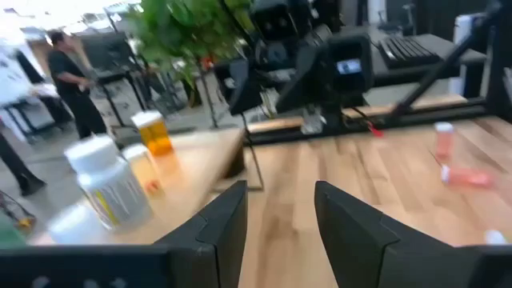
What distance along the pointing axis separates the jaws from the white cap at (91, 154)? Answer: 13 centimeters or so.
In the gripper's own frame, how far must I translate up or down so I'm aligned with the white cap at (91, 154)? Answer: Shift 4 centimeters down.
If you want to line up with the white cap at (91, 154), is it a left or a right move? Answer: Left, as far as I can tell.
